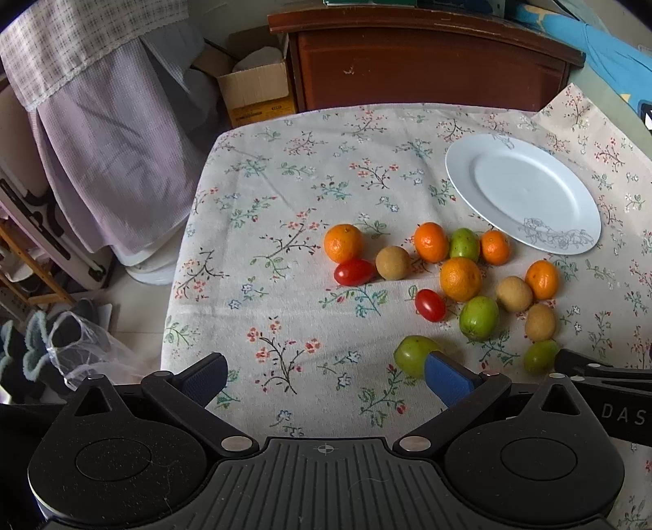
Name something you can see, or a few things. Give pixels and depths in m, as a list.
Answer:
- green fruit (413, 354): 0.177 m
- dark wooden cabinet (424, 60): 0.320 m
- bare white plate (521, 191): 0.281 m
- cardboard box (253, 89): 0.448 m
- floral tablecloth (286, 183): 0.315 m

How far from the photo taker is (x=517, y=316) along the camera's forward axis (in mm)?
206

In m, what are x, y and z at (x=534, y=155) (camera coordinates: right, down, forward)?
(0.273, -0.167, 0.308)

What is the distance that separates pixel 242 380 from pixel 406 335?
11.9 centimetres

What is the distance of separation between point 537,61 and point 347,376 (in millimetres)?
517

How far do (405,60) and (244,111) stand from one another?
1.031 ft

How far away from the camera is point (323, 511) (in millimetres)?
42

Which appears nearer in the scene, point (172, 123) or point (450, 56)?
point (450, 56)

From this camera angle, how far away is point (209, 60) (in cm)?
46.2

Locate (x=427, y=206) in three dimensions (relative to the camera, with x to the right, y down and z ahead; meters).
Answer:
(0.097, -0.073, 0.276)

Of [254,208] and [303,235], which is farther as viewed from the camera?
[254,208]

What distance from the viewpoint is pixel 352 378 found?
195mm

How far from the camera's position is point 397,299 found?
8.96 inches

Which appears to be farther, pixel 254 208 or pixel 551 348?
pixel 254 208

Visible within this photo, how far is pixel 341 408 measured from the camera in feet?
0.600

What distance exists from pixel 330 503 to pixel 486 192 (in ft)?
1.047

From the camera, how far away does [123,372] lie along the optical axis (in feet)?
1.359

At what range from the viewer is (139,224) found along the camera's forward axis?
0.492 metres
